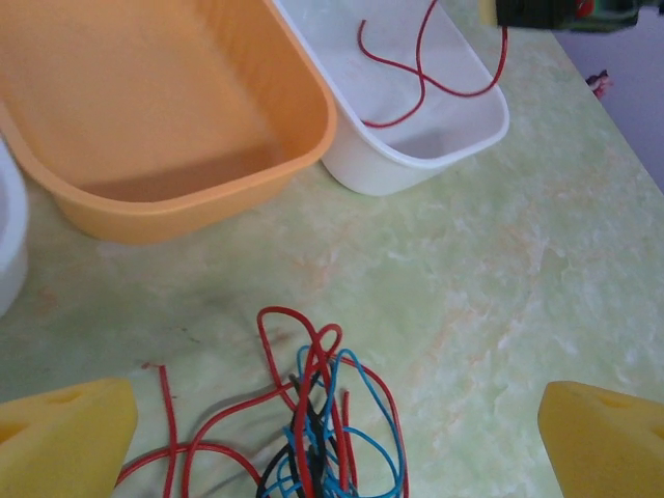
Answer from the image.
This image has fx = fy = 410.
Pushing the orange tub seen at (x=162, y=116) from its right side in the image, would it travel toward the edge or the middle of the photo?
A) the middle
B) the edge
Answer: B
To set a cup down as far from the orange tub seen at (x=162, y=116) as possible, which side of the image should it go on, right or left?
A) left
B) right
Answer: B
